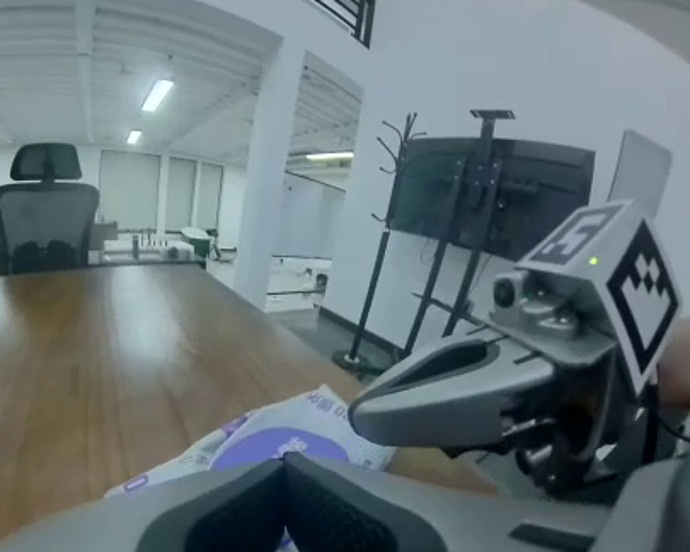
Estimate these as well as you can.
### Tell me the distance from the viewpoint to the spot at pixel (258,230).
1.907 m.

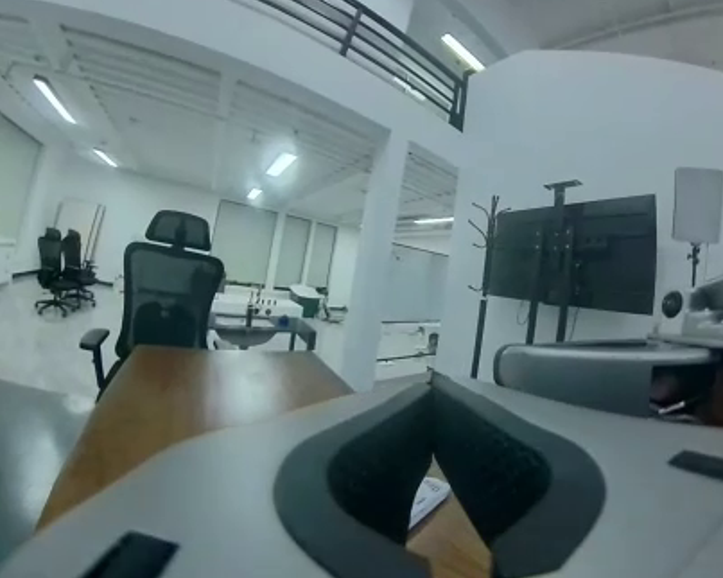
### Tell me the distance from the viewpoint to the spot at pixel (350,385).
2.305 m.

